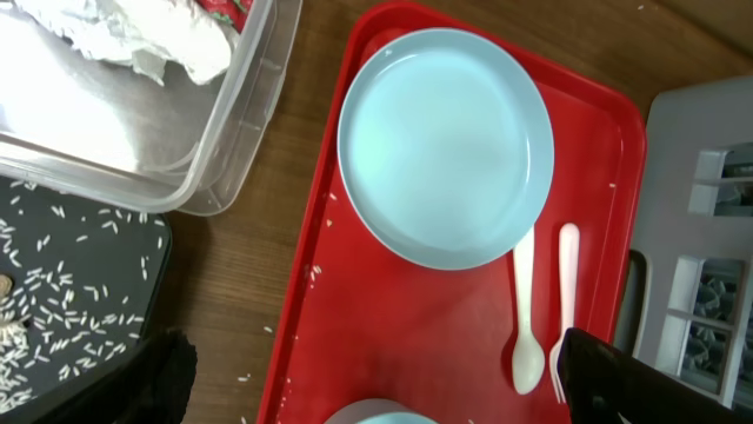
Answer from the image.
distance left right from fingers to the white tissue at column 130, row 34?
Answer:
0.140 m to the left
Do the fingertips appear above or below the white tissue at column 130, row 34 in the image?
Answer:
below
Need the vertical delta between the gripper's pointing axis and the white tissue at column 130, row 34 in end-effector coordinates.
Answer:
0.069 m up
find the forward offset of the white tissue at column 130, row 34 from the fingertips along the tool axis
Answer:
0.166 m
